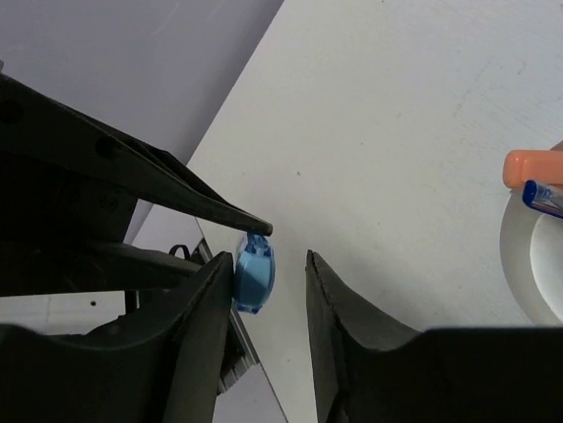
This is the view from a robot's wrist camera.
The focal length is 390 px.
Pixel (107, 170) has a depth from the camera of 14.8 centimeters.
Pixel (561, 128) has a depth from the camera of 31.1 centimeters.
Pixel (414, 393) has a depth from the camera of 3.5 centimeters.
